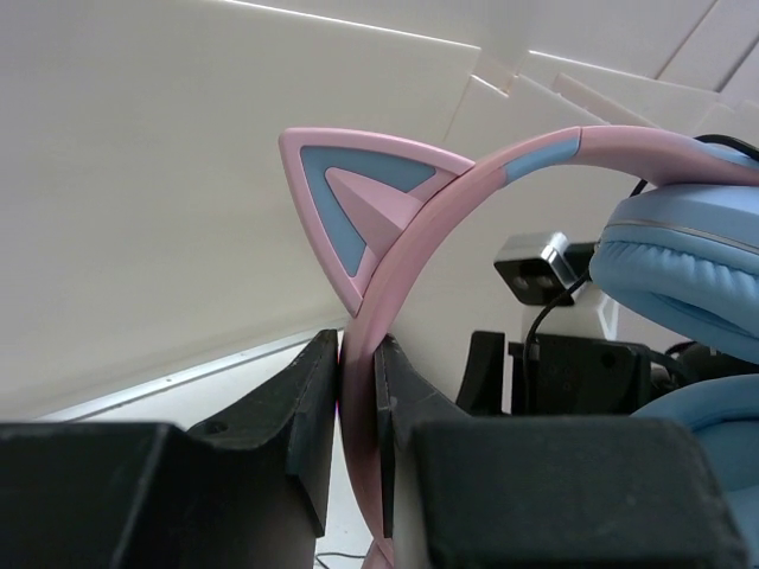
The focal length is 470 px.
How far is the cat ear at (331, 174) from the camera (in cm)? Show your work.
Real size ≈ 4.2 cm
Opposite edges: (281, 135), (402, 230)
Size in pixels = √((402 - 281)² + (230 - 135)²) = 154 px
Distance = focal length × real size / size in pixels = 470 × 4.2 / 154 = 12.8 cm
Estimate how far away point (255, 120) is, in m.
0.543
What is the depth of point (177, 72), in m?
0.454
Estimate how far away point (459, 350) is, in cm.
90.3
